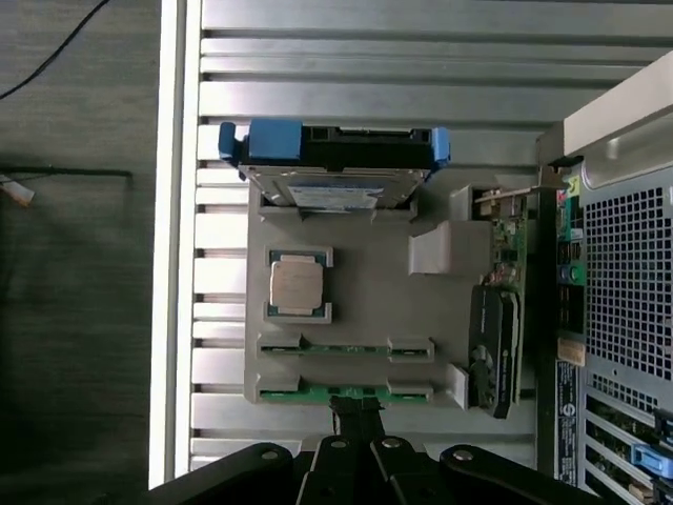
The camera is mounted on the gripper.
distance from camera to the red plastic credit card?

I don't see the red plastic credit card anywhere in the frame.

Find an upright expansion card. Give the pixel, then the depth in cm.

(495, 325), 29.2 cm

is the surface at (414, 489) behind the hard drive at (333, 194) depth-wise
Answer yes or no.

No.

